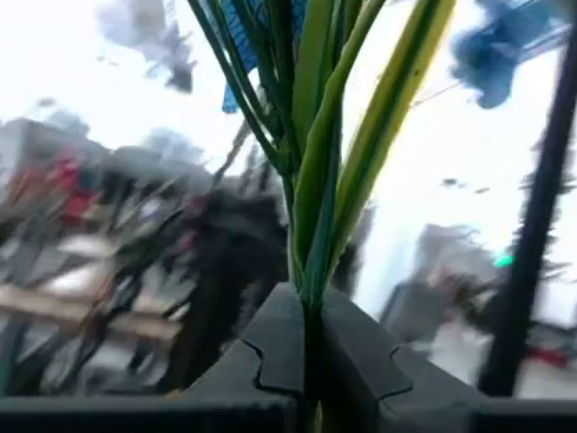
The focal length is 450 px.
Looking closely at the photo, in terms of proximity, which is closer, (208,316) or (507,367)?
(208,316)

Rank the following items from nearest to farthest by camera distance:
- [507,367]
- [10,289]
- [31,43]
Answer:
1. [507,367]
2. [10,289]
3. [31,43]

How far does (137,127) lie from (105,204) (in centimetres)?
68.9

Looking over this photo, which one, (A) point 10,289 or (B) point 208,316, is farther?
(A) point 10,289

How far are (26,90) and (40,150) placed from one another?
47.7 centimetres

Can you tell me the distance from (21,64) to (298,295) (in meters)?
4.179

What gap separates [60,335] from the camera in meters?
1.392

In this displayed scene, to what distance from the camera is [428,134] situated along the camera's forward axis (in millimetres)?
3546

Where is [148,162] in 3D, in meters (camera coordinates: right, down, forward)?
(-1.177, -0.452, 3.740)

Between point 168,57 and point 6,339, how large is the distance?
297.1 cm

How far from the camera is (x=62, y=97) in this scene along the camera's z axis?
3.600 m

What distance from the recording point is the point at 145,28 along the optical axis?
366.8cm

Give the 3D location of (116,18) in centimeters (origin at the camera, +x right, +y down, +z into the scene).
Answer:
(-138.7, -159.5, 359.9)

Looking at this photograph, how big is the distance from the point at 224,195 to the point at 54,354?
4.246 feet

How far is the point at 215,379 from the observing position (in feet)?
0.202

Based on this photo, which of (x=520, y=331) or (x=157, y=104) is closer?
(x=520, y=331)

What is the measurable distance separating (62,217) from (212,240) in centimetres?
365.5

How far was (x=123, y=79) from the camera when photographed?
12.131 ft

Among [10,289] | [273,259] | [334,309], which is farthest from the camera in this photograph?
[10,289]

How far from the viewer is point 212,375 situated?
0.063 m

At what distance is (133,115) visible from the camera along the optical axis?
146.70 inches

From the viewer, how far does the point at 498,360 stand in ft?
1.621

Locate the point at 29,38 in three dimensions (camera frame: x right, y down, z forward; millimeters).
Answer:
(-2040, -1406, 3474)
